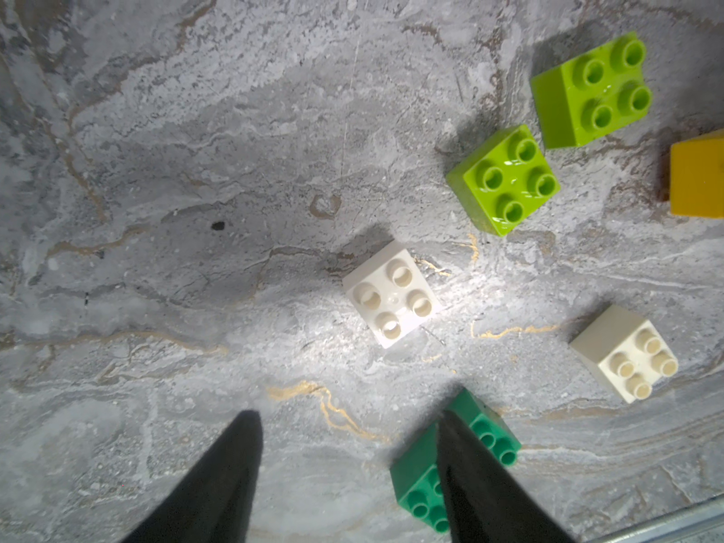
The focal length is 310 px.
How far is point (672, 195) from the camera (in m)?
0.15
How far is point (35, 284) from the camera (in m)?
0.14
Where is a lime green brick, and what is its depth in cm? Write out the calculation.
Pixel: (592, 95)
Edges: (577, 56), (611, 131)
Span in pixels = √((611 - 577)² + (131 - 56)²) = 82 px
Real span ≈ 3.1 cm
Depth = focal length × real span / span in pixels = 310 × 3.1 / 82 = 11.7 cm
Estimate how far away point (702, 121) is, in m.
0.15
